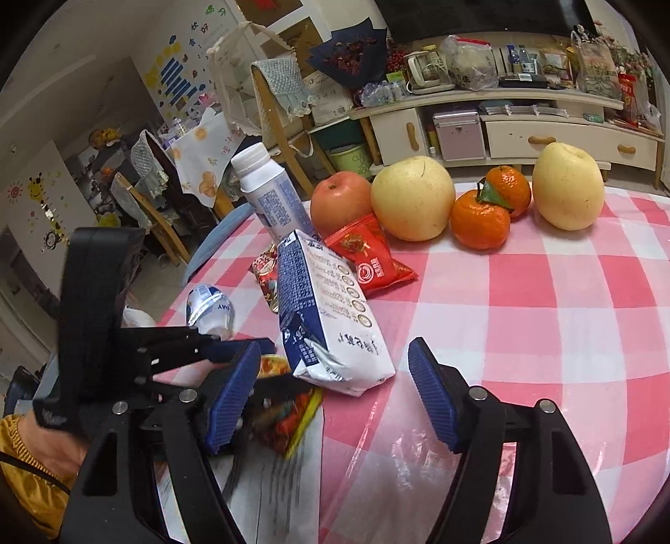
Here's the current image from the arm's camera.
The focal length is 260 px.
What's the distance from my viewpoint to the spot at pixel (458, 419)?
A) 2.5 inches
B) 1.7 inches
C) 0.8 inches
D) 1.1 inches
A) 2.5 inches
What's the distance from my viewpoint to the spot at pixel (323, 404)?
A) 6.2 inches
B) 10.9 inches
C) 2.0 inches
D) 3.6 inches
A) 6.2 inches
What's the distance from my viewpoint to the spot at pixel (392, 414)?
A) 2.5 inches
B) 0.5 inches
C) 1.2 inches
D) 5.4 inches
D) 5.4 inches
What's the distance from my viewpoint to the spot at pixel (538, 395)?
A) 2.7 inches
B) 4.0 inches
B) 4.0 inches
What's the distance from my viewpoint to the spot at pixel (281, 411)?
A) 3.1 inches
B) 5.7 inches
B) 5.7 inches
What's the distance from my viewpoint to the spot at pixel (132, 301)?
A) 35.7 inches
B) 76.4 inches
B) 76.4 inches
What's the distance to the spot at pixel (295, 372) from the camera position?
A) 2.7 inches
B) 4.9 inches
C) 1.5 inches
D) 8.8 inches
B) 4.9 inches
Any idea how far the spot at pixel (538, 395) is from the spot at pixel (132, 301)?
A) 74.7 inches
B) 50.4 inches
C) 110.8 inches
C) 110.8 inches
